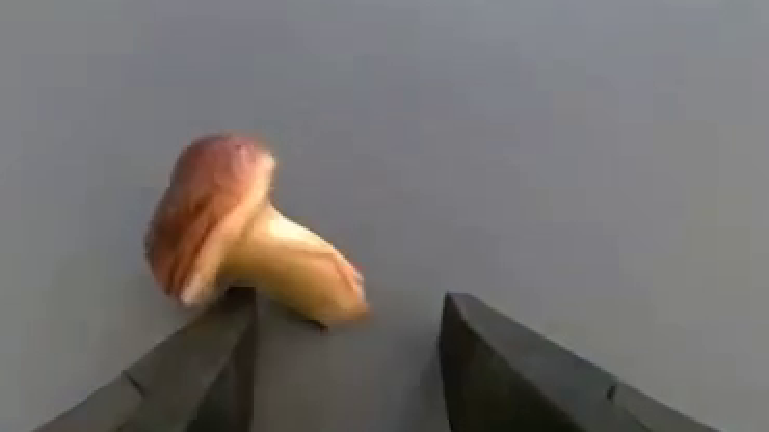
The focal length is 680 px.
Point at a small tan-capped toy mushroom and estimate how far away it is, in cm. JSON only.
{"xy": [219, 239], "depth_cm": 9.7}
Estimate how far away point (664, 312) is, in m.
0.116
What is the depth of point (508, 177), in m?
0.128
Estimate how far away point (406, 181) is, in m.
0.125
